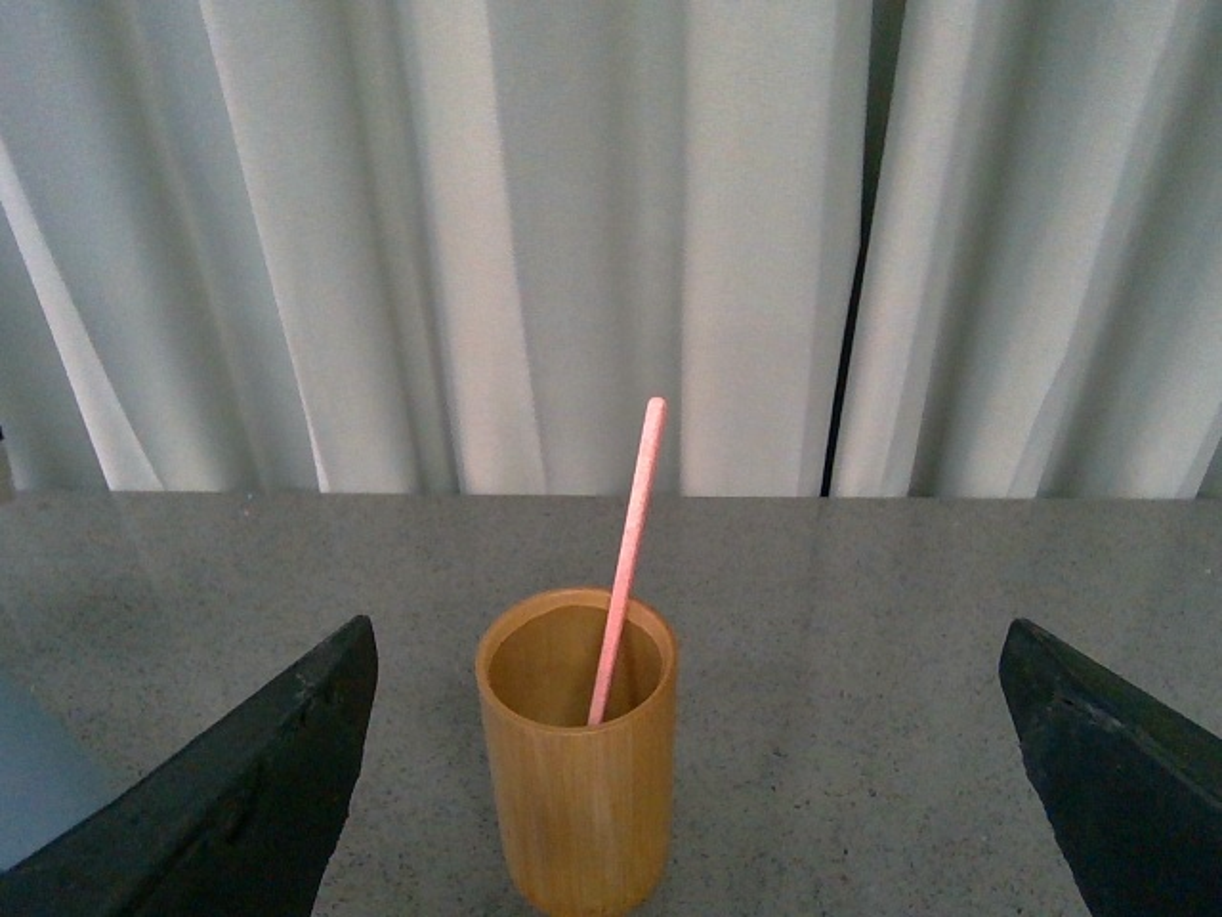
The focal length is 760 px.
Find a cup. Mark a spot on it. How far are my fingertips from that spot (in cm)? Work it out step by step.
Where the fingertips would meet: at (671, 638), depth: about 10.0 cm
Cup: at (583, 791), depth: about 28.8 cm
Ahead = object depth - fingertip depth = 28.8 - 10.0 = 18.8 cm
Right of the fingertips: about -1.9 cm
Down from the fingertips: about 10.0 cm
Straight-line distance = sqrt(ahead^2 + right^2 + down^2) = sqrt(18.8^2 + (-1.9)^2 + 10.0^2) = 21.4 cm
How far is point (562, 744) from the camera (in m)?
0.275
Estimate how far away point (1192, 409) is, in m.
0.591
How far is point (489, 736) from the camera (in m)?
0.299
